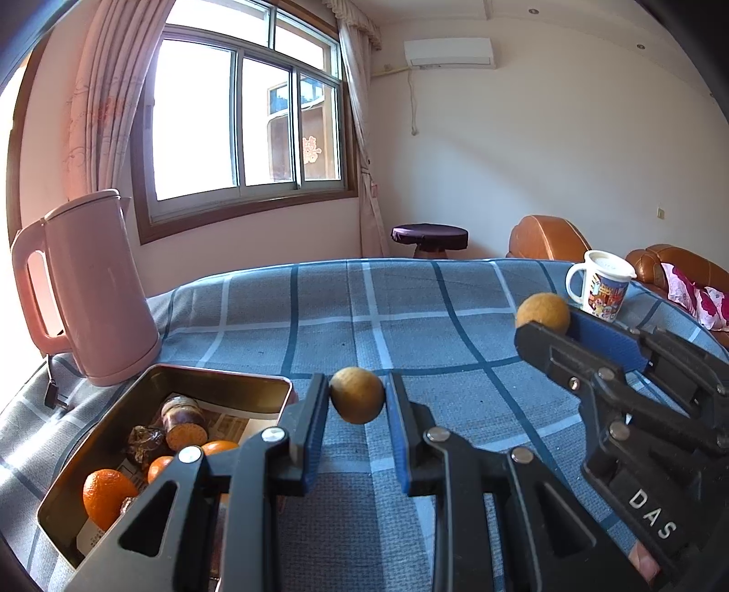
[request] Is the camera closer to the metal tin seen at (219,381) than to the round brown fruit seen at (356,395)?
[reply] No.
[request] Could you check which is nearer to the camera, the spot at pixel (559,375) or the spot at pixel (479,210)? Answer in a sentence.
[reply] It looks like the spot at pixel (559,375) is nearer.
[request] Answer this for the image: the stool seen at (429,238) closer to the camera than the spot at pixel (348,271)?
[reply] No.
[request] From the round brown fruit seen at (356,395), how far is the spot at pixel (407,197)? Tell me briefly.
[reply] Roughly 256.5 centimeters.
[request] Out of the spot at pixel (407,197) and the spot at pixel (359,364), which is closer in? Answer in a sentence.
[reply] That's the spot at pixel (359,364).
[request] Distance between the metal tin seen at (219,381) and the spot at pixel (528,263) please
Tell me briefly.
[reply] Somewhere around 47.6 centimeters.
[request] distance camera the spot at pixel (528,263)
Tell me briefly.
[reply] About 40.7 centimeters.
[request] The spot at pixel (301,467) closer than 2.9 centimeters to the lens?
[reply] No.
